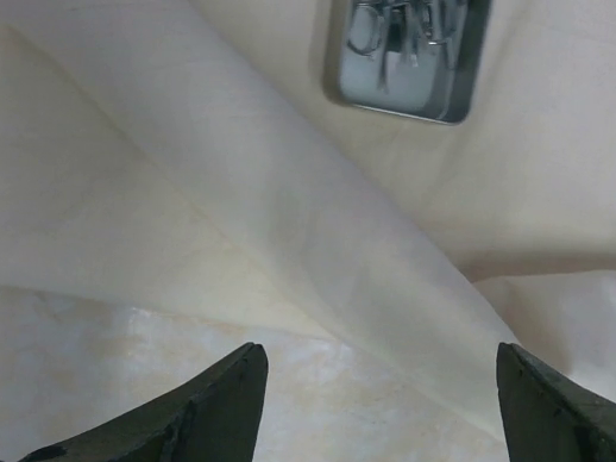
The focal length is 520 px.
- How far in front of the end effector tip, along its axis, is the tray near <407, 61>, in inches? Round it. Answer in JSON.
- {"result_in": 9}
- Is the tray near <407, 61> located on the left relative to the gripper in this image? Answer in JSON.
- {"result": false}
